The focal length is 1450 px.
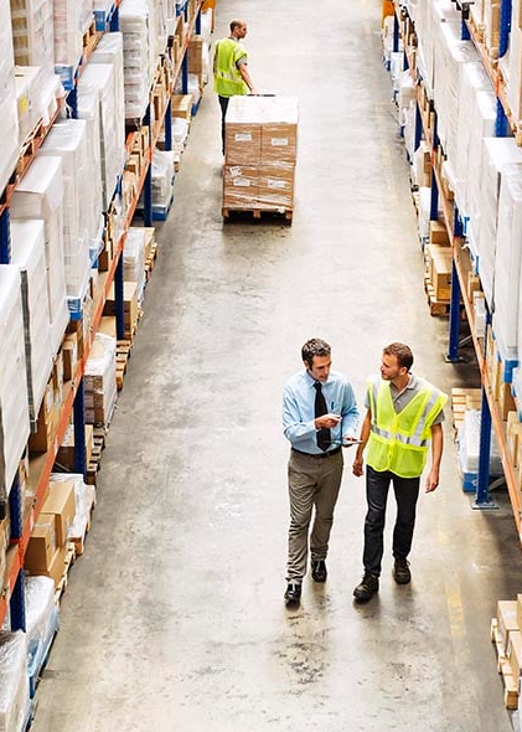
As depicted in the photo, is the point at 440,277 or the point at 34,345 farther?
the point at 440,277

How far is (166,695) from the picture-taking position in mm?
8421

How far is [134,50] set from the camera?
40.4 feet

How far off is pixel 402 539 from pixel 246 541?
1.21 metres

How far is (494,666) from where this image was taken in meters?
8.70

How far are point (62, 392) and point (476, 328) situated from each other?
2994 mm

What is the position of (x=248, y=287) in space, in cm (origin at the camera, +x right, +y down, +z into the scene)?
(-12, -78, 1430)

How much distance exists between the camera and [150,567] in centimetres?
972

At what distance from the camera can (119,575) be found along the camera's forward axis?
965 centimetres

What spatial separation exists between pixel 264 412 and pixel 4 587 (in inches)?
185

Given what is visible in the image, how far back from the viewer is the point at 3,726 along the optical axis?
23.7ft

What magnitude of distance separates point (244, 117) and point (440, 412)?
7.54 metres

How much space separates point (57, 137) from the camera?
890 cm

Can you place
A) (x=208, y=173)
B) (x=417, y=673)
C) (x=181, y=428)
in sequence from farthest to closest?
(x=208, y=173)
(x=181, y=428)
(x=417, y=673)

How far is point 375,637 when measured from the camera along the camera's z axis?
8979mm

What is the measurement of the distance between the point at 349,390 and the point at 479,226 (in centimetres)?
143

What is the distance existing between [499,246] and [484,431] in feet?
6.84

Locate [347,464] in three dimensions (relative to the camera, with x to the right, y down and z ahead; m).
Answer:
(0.66, 0.75, 11.05)

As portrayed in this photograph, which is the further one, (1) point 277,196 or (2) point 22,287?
(1) point 277,196

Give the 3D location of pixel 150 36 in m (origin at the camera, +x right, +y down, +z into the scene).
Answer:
(-1.01, -3.01, 13.23)

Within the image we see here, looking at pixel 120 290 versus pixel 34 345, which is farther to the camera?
pixel 120 290

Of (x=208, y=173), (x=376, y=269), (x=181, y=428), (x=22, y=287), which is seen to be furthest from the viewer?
(x=208, y=173)

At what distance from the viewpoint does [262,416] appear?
11.7 meters
